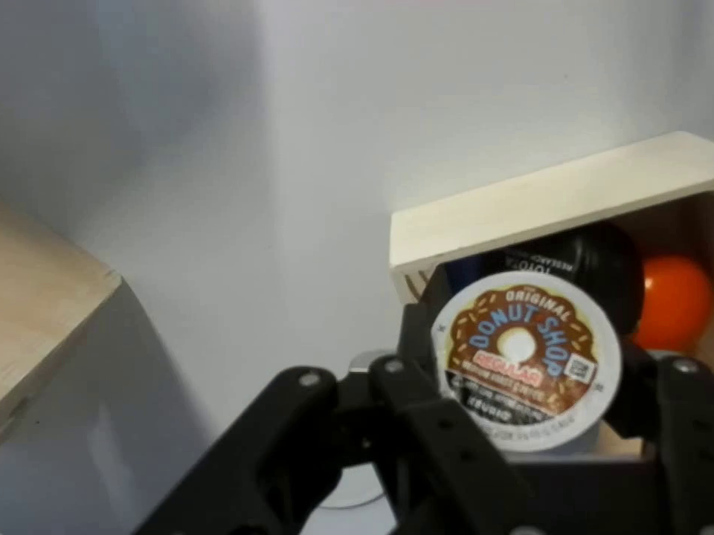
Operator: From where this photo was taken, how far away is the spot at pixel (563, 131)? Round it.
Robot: 9 inches
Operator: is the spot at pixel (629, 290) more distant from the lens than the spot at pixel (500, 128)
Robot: no
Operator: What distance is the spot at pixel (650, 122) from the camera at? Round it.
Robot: 9 inches
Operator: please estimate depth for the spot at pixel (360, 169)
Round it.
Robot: 10 inches
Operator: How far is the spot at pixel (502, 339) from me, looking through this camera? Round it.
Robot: 6 inches
